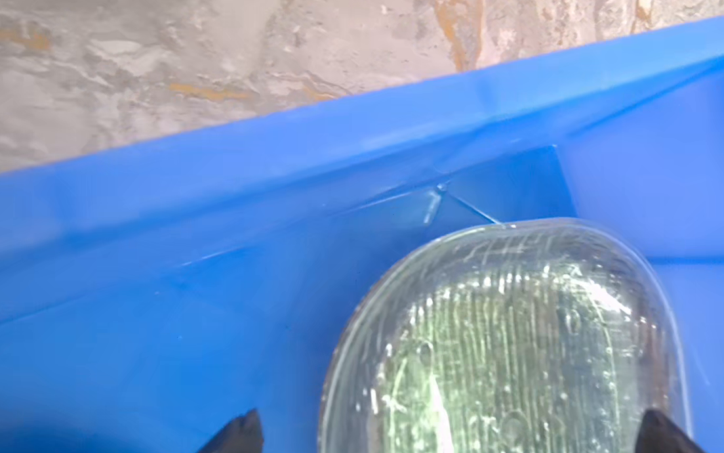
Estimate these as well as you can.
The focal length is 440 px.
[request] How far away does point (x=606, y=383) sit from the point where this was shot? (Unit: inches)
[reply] about 6.6 in
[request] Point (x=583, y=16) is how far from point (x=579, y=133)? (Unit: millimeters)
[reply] about 83 mm
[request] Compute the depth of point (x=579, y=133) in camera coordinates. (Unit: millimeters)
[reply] about 181 mm
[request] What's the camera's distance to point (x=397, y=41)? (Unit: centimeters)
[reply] about 19.2 cm
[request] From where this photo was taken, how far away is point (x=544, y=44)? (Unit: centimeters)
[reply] about 21.1 cm
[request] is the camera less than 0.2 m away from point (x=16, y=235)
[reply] yes
